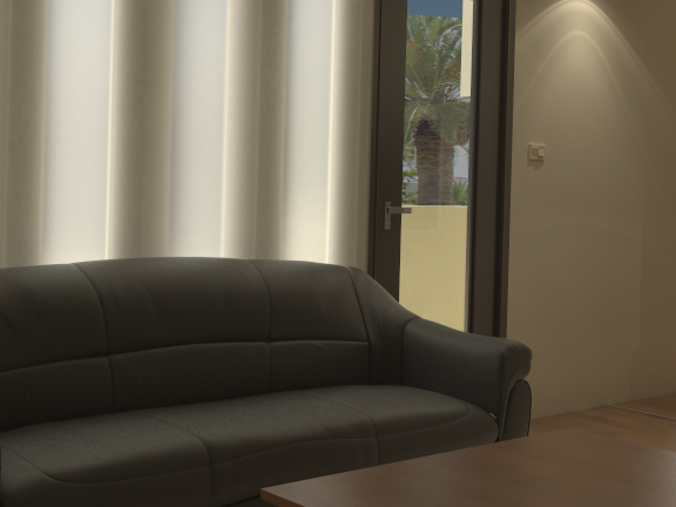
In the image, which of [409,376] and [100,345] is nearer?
[100,345]

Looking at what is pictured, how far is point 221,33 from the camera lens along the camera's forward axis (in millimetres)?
4188

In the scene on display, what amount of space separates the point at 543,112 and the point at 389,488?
3.48 meters

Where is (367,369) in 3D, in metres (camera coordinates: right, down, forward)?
(0.12, 0.46, 4.23)

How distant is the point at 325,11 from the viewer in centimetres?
454

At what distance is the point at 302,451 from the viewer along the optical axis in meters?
3.24

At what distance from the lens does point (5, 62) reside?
360 cm

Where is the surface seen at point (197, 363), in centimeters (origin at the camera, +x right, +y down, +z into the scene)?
(-50, 39, 368)

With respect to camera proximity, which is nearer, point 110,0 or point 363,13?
point 110,0

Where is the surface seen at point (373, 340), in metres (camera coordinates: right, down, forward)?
(0.14, 0.35, 4.25)

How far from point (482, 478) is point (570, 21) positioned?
3670 mm

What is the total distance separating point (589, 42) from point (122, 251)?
3.13 m

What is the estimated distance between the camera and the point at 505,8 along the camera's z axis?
536 cm

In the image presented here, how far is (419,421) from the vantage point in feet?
11.8

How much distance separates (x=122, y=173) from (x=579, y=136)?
287 centimetres

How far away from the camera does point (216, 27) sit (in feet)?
13.7

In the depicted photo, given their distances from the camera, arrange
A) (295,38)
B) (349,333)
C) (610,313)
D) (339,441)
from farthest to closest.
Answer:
(610,313) → (295,38) → (349,333) → (339,441)

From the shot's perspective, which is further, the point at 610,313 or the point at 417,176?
the point at 610,313

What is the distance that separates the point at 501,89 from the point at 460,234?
0.79m

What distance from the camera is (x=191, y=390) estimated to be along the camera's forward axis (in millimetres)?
3667

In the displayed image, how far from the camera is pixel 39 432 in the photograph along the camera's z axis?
10.0 ft

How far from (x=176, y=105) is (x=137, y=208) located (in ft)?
1.45

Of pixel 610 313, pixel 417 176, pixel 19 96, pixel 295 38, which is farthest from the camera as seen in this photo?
pixel 610 313
